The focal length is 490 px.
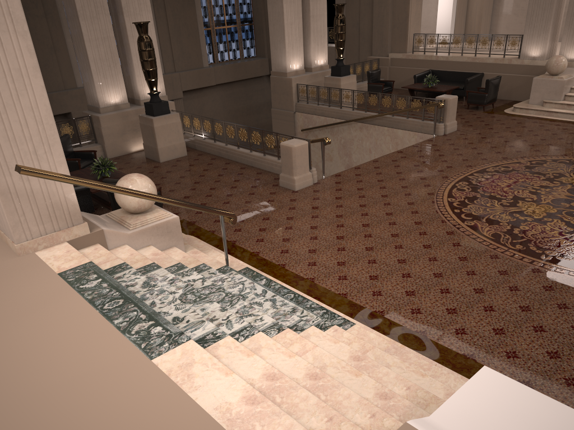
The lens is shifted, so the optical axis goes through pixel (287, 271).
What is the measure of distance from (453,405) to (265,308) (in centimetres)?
218

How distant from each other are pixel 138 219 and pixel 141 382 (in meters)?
3.13

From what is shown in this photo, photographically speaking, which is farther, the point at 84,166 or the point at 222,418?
the point at 84,166

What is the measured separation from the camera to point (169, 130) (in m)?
10.9

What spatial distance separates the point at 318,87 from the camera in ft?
45.8

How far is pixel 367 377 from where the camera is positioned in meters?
3.70

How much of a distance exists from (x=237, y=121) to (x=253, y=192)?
1455 centimetres

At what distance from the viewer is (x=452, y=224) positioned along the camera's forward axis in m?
7.32

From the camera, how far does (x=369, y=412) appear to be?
3232mm

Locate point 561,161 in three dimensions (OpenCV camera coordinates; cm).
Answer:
(529, -212, 951)

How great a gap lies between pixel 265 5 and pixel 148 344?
68.8ft

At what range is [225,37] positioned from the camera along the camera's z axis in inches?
825

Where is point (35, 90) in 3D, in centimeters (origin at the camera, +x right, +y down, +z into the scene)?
(-234, -168, 459)

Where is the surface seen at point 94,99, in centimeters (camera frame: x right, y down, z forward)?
(-444, -397, 1140)

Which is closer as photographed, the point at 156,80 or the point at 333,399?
the point at 333,399

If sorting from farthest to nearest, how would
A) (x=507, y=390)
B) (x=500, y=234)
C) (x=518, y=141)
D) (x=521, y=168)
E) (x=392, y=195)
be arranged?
(x=518, y=141), (x=521, y=168), (x=392, y=195), (x=500, y=234), (x=507, y=390)

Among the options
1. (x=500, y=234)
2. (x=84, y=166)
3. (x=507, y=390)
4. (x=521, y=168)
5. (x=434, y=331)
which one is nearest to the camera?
(x=507, y=390)

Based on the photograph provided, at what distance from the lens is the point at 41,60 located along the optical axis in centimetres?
1608

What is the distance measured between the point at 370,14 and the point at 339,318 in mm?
15632

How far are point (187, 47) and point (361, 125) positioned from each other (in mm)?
9782

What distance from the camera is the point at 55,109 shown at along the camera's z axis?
16.6 metres

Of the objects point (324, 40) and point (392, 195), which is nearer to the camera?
point (392, 195)

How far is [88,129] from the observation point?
37.5ft
